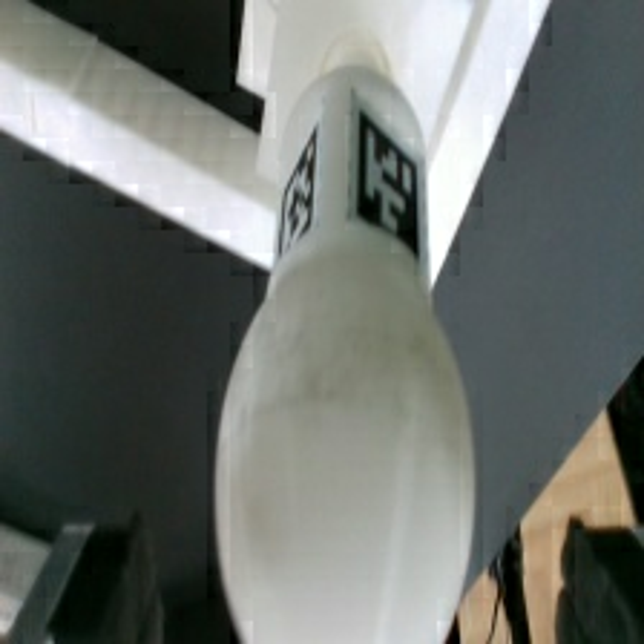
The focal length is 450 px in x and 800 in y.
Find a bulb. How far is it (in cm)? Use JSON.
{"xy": [340, 432], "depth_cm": 8.3}
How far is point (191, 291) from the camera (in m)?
0.274
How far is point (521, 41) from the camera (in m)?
0.172
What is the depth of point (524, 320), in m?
0.269
